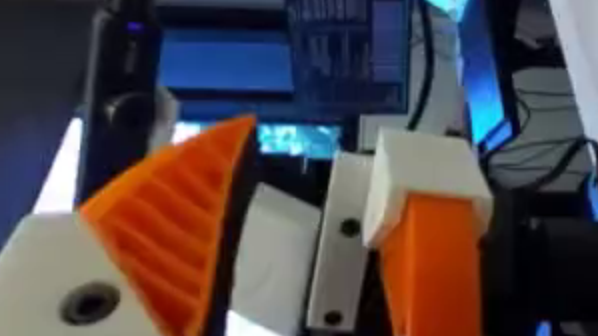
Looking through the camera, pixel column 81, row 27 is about 11 ft away.
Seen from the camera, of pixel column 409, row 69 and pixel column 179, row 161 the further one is pixel column 409, row 69.
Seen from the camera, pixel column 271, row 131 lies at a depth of 11 ft.
